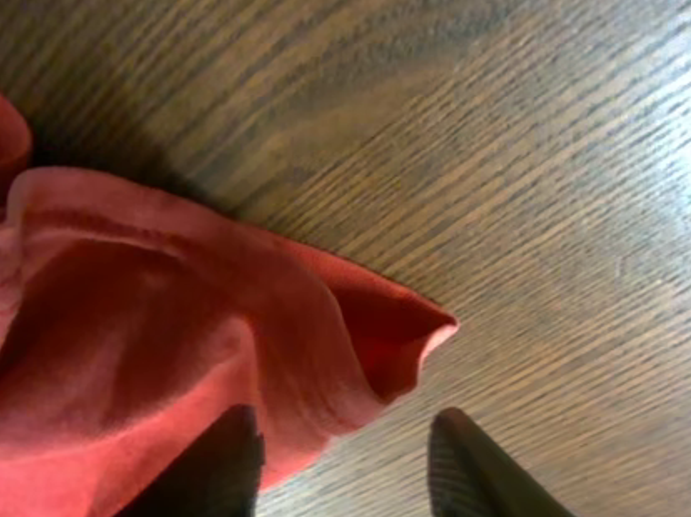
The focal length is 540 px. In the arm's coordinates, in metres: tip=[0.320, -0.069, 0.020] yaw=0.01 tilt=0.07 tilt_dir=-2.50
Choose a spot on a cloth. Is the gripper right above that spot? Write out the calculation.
Cloth: pixel (55, 312)
Going straight down, the gripper lands at: (341, 434)
Error right in the picture ≈ -0.054 m
Error up in the picture ≈ 0.016 m
Picture right, in the arm's axes = (cos(yaw), sin(yaw)) = (cos(0.01), sin(0.01)) = (1.000, 0.010)
Picture up, in the arm's axes = (-sin(yaw), cos(yaw)) = (-0.010, 1.000)
Move = error right · picture right + error up · picture up = -0.054 · (1.000, 0.010) + 0.016 · (-0.010, 1.000) = (-0.054, 0.015) m
Target = tip + move = (0.320, -0.069) + (-0.054, 0.015) = (0.266, -0.054) m
Length of the move = √((-0.054)² + 0.015²) = 0.056 m
Lined up (within 0.02 m)? 0.056 ≥ 0.02, so no
